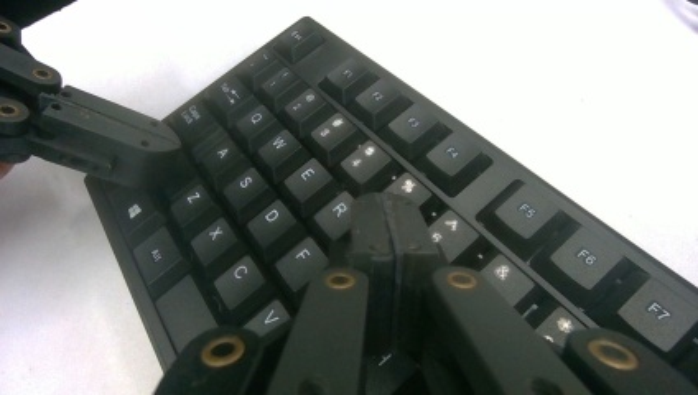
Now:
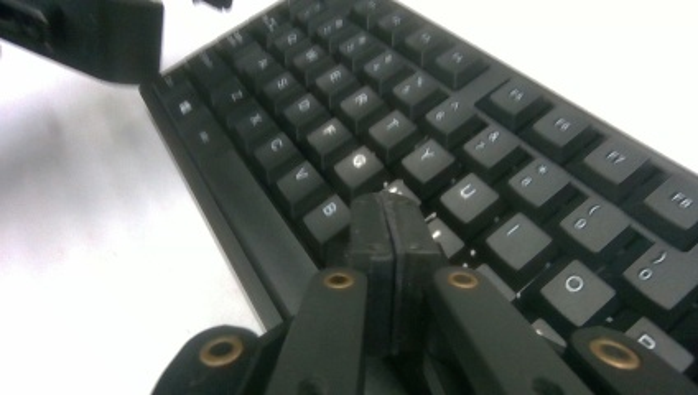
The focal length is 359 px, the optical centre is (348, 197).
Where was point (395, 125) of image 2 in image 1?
hidden
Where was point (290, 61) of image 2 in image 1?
[255, 149]
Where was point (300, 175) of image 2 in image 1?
[269, 320]
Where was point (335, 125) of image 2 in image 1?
[309, 247]
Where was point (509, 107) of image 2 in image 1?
[520, 229]
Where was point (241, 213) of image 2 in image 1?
hidden
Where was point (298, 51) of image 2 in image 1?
[264, 136]
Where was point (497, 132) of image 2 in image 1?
[508, 265]
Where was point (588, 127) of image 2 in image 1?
[620, 262]
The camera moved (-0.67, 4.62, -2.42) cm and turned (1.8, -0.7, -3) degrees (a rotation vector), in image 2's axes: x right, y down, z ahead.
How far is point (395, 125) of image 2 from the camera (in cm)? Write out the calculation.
Same point in image 1: hidden, so can't triangulate
Depth ≈ 13.1 cm
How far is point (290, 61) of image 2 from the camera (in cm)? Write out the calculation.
Same point in image 1: (255, 149)
Lens distortion: small
Corrected for the turn = (255, 149) rotated by (-1.8, 0.7, 3) degrees = (262, 156)
Shift in y = 156 − 61 = 95 px
Pixels from centre = 156 − 197 = -41 px
Depth = (focal length × move down − pixels from centre × move ahead) / shift = (359 × 4.62 − (-41) × (-2.42)) / 95 = (1658.58 − 99.22) / 95 = 1559.36 / 95 = 16.4 cm
